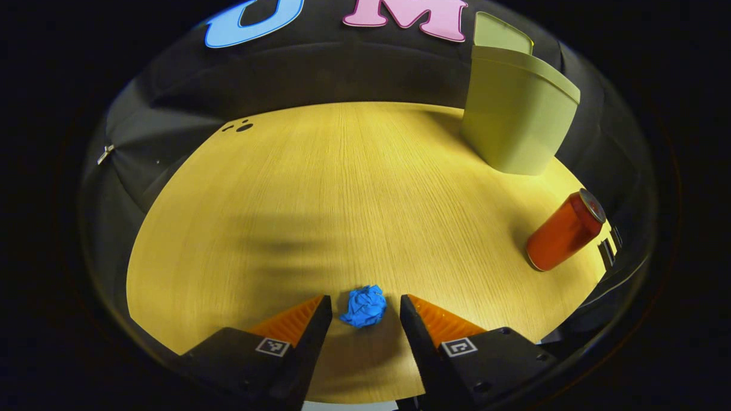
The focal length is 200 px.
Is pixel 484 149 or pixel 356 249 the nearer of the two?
pixel 356 249

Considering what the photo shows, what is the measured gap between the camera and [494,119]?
269mm

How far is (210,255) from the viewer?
16.5 centimetres

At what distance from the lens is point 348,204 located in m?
0.225

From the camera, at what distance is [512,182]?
0.910 ft

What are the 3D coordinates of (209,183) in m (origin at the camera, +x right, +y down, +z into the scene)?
(-0.276, -0.049, 0.256)

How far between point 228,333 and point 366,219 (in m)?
0.178

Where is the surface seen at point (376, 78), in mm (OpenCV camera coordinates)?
(31, -427, 450)

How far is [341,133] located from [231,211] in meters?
0.265

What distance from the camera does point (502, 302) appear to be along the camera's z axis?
0.443ft

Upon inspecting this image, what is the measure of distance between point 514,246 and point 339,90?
60.4cm

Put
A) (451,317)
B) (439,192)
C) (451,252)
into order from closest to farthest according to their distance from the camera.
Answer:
(451,317) < (451,252) < (439,192)

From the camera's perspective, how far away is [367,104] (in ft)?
1.728

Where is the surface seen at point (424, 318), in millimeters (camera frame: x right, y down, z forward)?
(39, 83, 102)

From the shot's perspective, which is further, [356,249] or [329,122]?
[329,122]

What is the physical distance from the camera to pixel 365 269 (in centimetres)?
16.8

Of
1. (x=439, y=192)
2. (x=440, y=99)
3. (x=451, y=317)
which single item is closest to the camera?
(x=451, y=317)

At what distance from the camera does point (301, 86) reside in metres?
0.445

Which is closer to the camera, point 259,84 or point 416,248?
point 416,248

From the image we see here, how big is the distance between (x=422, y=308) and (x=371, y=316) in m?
0.040

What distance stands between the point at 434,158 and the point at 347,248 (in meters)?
0.231

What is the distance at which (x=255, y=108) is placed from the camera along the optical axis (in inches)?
18.96

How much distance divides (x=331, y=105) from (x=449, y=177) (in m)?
0.454
